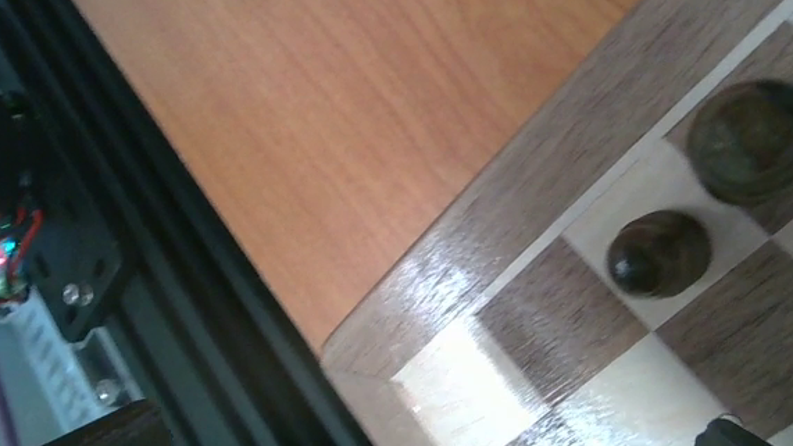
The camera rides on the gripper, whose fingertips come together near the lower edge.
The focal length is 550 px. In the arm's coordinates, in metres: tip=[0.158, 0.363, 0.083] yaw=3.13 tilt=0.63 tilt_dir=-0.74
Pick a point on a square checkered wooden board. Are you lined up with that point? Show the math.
Square checkered wooden board: pixel (570, 396)
Going straight down, the gripper lands at: (524, 379)
Gap right in the image ≈ 0.011 m
Gap up in the image ≈ -0.002 m
Image right, in the arm's axes = (cos(yaw), sin(yaw)) = (cos(3.13), sin(3.13)) = (-1.000, 0.012)
Image up, in the arm's axes = (-sin(yaw), cos(yaw)) = (-0.012, -1.000)
Move = gap right * image right + gap up * image up = 0.011 * (-1.000, 0.012) + (-0.002) * (-0.012, -1.000) = (-0.011, 0.002) m
Goal = tip + move = (0.158, 0.363) + (-0.011, 0.002) = (0.147, 0.365) m
Length of the move = sqrt((-0.011)^2 + 0.002^2) = 0.011 m
Lined up (within 0.02 m)? 0.011 < 0.02, so yes
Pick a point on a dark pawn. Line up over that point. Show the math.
Dark pawn: pixel (757, 134)
Going straight down, the gripper lands at: (524, 379)
Gap right in the image ≈ 0.046 m
Gap up in the image ≈ 0.050 m
Image right, in the arm's axes = (cos(yaw), sin(yaw)) = (cos(3.13), sin(3.13)) = (-1.000, 0.012)
Image up, in the arm's axes = (-sin(yaw), cos(yaw)) = (-0.012, -1.000)
Move = gap right * image right + gap up * image up = 0.046 * (-1.000, 0.012) + 0.050 * (-0.012, -1.000) = (-0.047, -0.049) m
Goal = tip + move = (0.158, 0.363) + (-0.047, -0.049) = (0.111, 0.314) m
Length of the move = sqrt((-0.047)^2 + (-0.049)^2) = 0.068 m
Lined up before moving (within 0.02 m)? 0.068 >= 0.02, so no
